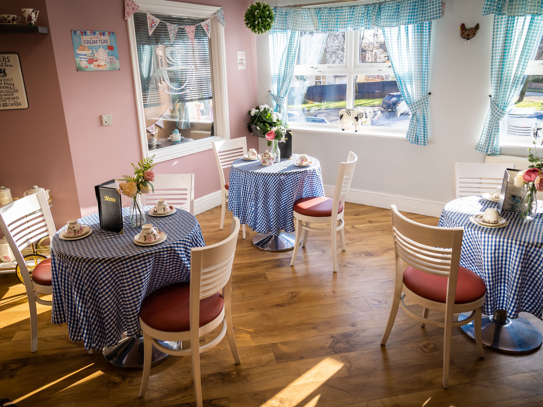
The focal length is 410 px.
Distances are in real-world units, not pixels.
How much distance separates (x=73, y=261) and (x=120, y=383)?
29.2 inches

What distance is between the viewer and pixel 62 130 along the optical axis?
3371mm

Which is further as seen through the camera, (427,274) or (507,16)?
(507,16)

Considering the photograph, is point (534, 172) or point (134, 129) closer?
point (534, 172)

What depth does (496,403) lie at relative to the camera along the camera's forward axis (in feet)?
6.80

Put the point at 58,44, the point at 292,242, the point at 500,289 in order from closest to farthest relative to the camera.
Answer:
the point at 500,289, the point at 58,44, the point at 292,242

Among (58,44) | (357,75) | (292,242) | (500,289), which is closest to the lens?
(500,289)

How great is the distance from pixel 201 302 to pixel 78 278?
2.08 ft

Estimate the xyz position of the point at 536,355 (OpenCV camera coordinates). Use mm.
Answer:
(1536, 879, 2406)

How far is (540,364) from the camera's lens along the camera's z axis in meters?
2.33

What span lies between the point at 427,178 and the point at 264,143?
2.06 m

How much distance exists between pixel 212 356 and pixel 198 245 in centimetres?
68

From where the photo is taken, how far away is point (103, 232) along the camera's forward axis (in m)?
2.34

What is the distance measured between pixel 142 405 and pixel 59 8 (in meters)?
2.96

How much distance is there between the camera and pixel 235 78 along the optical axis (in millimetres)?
4915

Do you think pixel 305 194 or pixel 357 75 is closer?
pixel 305 194

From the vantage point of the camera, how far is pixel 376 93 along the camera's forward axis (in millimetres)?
4670

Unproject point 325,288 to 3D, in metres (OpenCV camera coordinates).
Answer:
(0.42, 0.66, 3.17)

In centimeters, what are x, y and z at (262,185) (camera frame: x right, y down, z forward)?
(-8, -15, 347)

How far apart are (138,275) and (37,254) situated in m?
1.52

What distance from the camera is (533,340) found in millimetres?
2494

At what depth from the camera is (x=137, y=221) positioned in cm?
241

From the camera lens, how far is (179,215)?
2570 millimetres
